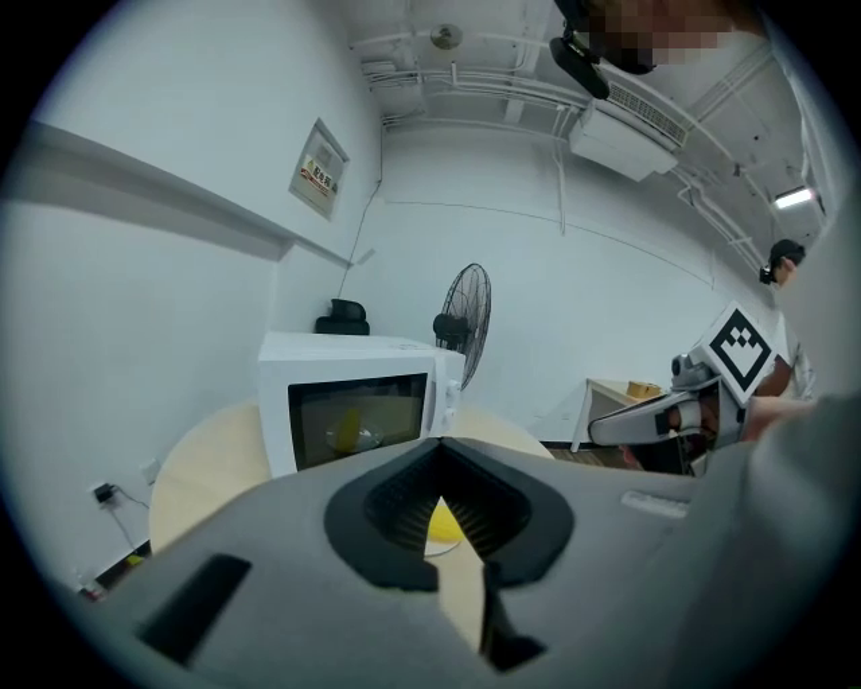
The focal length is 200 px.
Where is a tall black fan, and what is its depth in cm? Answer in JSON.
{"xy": [462, 323], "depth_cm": 119.6}
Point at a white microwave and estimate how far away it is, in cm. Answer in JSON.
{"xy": [337, 396], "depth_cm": 31.0}
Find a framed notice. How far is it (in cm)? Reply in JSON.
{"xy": [318, 178], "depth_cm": 98.8}
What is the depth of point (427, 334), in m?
1.716
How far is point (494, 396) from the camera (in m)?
1.716
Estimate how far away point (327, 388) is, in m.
0.297
